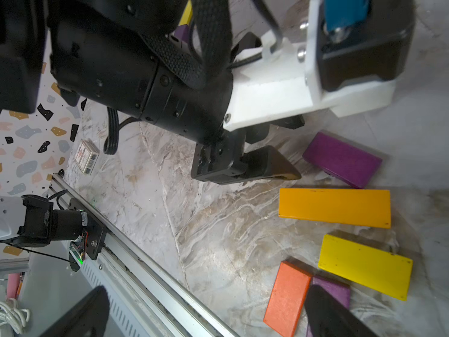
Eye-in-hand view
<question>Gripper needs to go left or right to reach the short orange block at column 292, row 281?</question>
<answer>right</answer>
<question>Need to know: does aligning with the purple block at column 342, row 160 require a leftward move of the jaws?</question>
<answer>no</answer>
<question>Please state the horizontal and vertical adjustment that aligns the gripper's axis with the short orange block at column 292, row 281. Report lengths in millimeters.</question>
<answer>81 millimeters right, 84 millimeters down</answer>
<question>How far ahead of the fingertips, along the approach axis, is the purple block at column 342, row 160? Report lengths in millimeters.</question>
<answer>119 millimeters</answer>
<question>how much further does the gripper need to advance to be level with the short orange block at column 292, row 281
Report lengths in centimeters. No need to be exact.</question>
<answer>8 centimeters</answer>
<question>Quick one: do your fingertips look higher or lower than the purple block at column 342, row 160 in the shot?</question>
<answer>lower</answer>
